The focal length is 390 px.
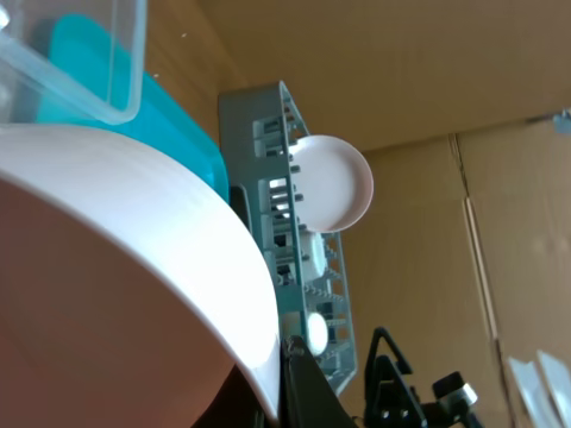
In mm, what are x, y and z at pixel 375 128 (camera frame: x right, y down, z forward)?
(242, -230, 1051)

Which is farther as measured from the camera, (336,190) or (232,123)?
(336,190)

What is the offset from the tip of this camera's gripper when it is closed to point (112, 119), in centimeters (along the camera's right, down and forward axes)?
(-7.9, -7.9, 8.6)

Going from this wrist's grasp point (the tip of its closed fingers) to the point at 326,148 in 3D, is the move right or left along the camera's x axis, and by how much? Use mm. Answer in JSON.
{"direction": "right", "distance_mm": 79}

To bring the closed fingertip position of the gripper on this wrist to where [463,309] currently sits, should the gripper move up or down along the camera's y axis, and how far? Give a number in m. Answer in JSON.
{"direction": "down", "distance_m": 0.217}

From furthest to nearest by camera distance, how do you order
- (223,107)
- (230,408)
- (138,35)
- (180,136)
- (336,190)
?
1. (336,190)
2. (223,107)
3. (180,136)
4. (138,35)
5. (230,408)

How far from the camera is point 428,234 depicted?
108.7 centimetres

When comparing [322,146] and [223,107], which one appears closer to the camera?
[223,107]

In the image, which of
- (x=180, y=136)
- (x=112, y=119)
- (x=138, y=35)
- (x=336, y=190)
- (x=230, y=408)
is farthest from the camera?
(x=336, y=190)

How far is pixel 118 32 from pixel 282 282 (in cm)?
37.3

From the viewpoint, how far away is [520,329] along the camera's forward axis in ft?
3.176

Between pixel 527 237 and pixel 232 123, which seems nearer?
pixel 232 123

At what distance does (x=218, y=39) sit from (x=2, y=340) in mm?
641

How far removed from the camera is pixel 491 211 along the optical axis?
105.7 cm

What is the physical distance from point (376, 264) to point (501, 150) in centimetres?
47.2

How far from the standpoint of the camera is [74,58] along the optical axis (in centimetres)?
30.3

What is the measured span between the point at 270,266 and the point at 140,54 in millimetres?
361

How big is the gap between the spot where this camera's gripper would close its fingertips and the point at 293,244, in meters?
0.433

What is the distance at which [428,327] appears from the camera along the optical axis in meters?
1.027

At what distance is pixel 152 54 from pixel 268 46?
0.325m

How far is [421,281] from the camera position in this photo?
1061mm

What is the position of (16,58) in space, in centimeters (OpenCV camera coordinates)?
(-9.7, -5.6, 13.5)

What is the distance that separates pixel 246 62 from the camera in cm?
74.3

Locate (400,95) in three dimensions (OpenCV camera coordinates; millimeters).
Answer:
(267, -276, 905)

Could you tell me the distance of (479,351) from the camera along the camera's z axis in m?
0.981

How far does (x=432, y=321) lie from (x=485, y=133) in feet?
1.811

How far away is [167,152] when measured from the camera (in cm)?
42.3
